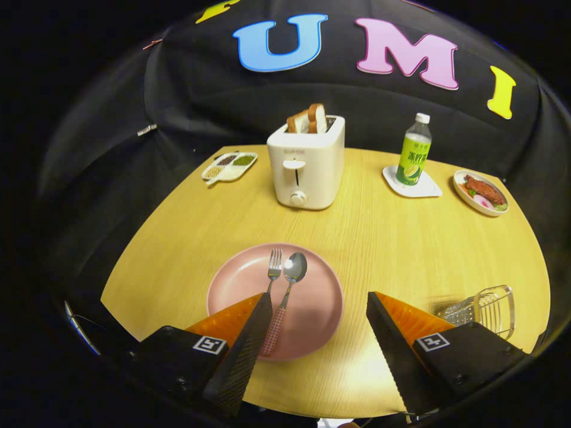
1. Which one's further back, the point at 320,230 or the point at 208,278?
the point at 320,230
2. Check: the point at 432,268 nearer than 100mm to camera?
no
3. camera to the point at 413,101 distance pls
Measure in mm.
446mm
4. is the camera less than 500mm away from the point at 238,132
no
